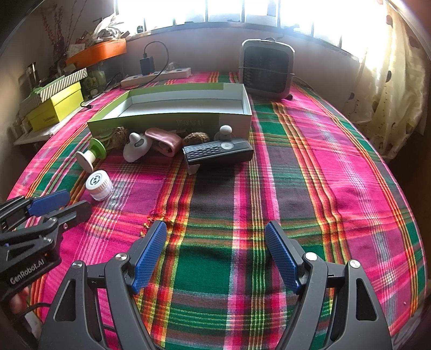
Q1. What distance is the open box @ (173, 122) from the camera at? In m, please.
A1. Around 0.187m.

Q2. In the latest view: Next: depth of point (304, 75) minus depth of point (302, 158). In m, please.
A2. My estimate is 0.317m.

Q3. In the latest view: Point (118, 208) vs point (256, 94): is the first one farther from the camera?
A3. no

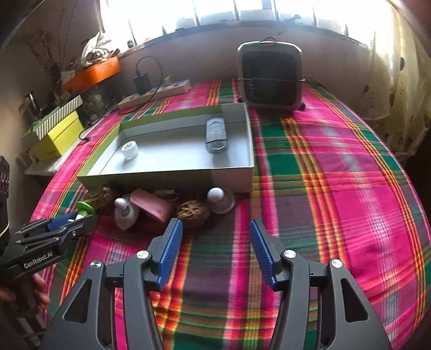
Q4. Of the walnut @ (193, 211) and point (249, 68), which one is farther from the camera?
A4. Looks like point (249, 68).

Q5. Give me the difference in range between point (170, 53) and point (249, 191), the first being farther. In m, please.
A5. Just about 0.308m.

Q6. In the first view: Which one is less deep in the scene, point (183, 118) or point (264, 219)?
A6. I'd say point (264, 219).

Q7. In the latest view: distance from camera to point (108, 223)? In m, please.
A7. Point (108, 223) sits about 0.167m away.

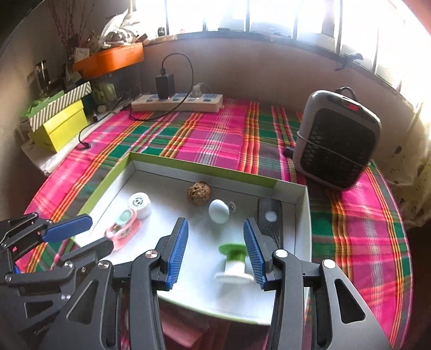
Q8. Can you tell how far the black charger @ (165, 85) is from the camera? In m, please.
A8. It's 0.371m away.

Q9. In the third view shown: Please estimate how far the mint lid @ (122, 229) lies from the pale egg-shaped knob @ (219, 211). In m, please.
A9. About 0.104m, straight-line.

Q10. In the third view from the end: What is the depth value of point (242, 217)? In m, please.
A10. The depth is 0.131m.

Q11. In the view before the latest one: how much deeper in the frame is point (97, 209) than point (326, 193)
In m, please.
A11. 0.037m farther.

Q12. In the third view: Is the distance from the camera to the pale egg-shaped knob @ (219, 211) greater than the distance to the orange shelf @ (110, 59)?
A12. no

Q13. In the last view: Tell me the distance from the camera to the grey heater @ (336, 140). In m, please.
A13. It's about 0.163m away.

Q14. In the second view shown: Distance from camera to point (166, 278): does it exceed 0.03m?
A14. yes

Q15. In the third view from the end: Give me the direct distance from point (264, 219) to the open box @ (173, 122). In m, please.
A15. It comes to 0.147m.

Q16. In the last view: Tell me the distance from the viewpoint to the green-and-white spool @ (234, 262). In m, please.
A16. Its depth is about 0.125m.

